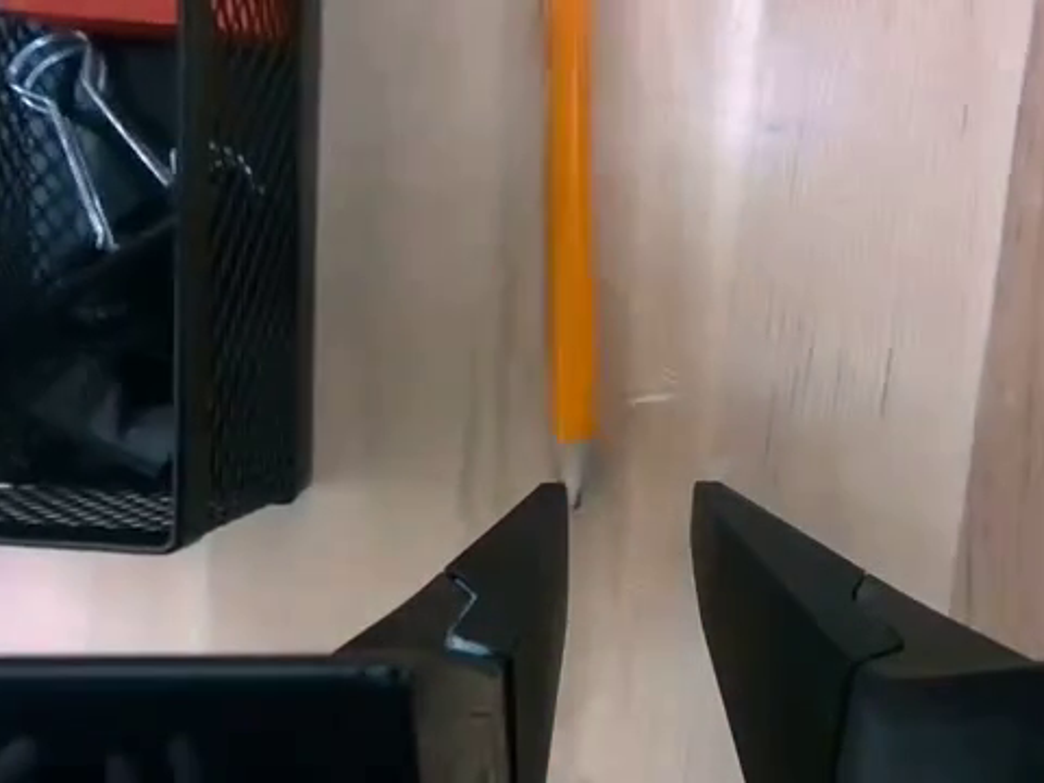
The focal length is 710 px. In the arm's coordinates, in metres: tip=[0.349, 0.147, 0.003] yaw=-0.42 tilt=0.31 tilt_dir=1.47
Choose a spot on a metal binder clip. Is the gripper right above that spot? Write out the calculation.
Metal binder clip: pixel (66, 120)
Where the gripper would land: (645, 501)
Offset right in the image ≈ -0.096 m
Offset up in the image ≈ 0.065 m
Image right, in the arm's axes = (cos(yaw), sin(yaw)) = (cos(-0.42), sin(-0.42)) = (0.913, -0.408)
Image up, in the arm's axes = (-sin(yaw), cos(yaw)) = (0.408, 0.913)
Move = offset right × image right + offset up × image up = -0.096 × (0.913, -0.408) + 0.065 × (0.408, 0.913) = (-0.061, 0.099) m
Goal = tip + move = (0.349, 0.147) + (-0.061, 0.099) = (0.288, 0.246) m
Length of the move = √((-0.061)² + 0.099²) = 0.116 m
Lined up (within 0.02 m)? 0.116 ≥ 0.02, so no
